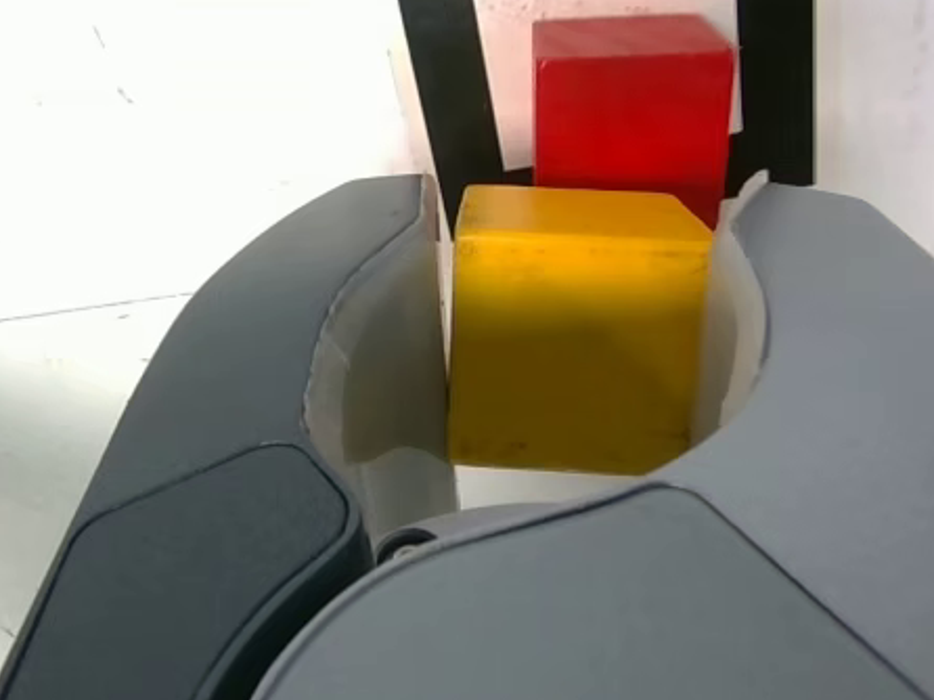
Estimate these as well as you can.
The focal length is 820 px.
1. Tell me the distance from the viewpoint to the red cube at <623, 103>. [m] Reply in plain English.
Around 0.166 meters.
